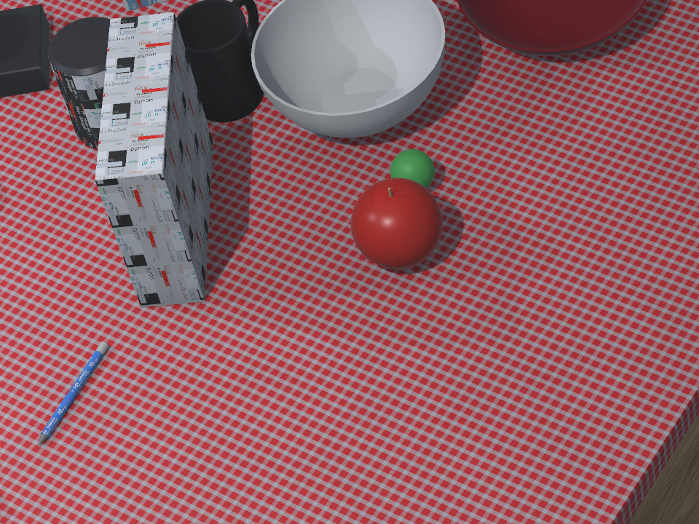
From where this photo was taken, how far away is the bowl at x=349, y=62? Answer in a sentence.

The camera sees the bowl at x=349, y=62 at a depth of 7 ft.

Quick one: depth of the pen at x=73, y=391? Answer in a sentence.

The depth of the pen at x=73, y=391 is 6 ft.

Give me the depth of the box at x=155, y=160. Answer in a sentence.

Seen from the camera, the box at x=155, y=160 lies at a depth of 6 ft.

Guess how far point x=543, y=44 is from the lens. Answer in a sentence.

Along the camera's viewing axis, point x=543, y=44 is 7 ft out.

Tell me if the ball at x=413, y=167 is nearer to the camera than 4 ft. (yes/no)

no

